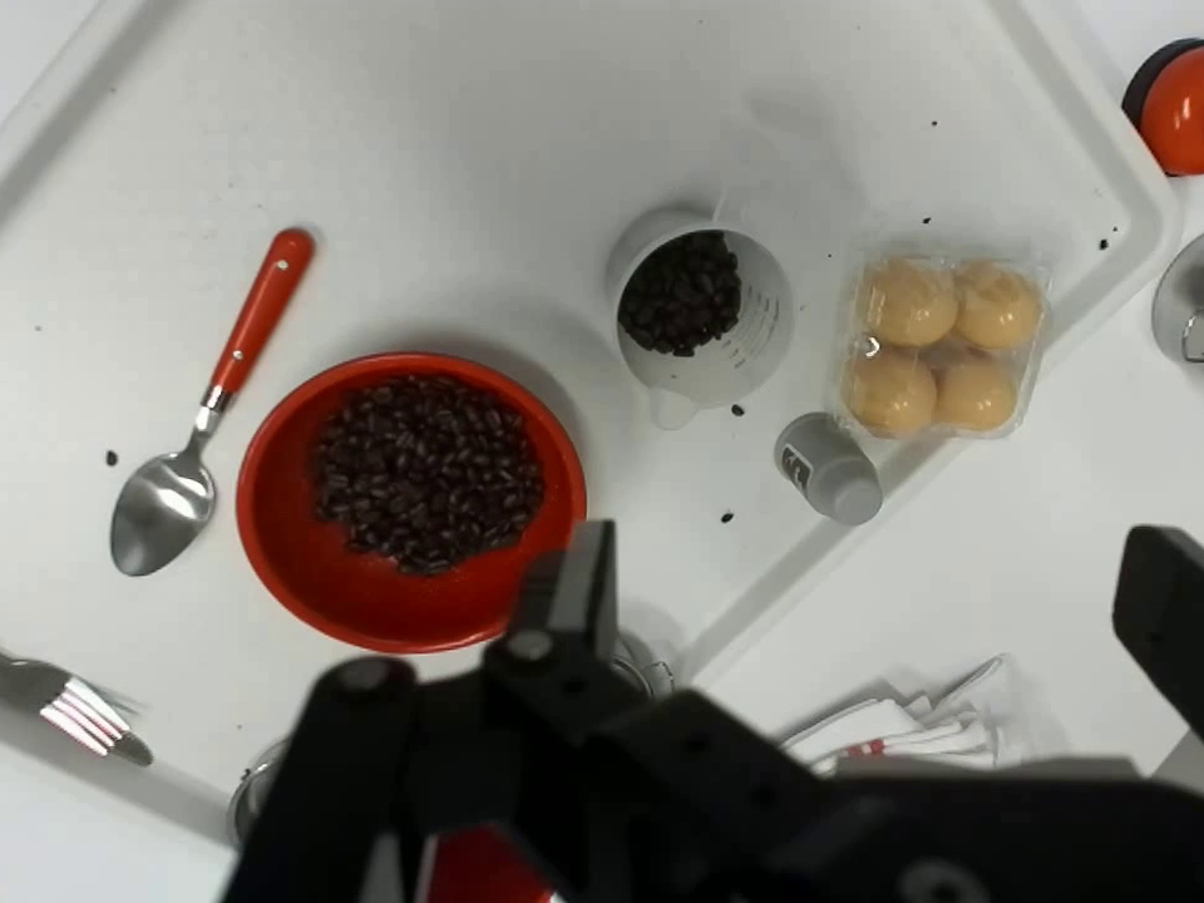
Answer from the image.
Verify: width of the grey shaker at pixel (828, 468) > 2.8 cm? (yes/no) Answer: yes
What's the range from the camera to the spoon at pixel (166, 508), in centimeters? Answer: Looks like 47.3 cm.
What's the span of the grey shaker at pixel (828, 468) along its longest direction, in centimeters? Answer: Approximately 7.4 cm.
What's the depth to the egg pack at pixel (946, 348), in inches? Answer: I'd say 19.8 in.
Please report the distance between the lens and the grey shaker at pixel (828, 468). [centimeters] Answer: Roughly 50.4 cm from the viewpoint.
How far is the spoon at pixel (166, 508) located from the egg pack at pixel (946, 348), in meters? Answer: They're about 0.419 m apart.
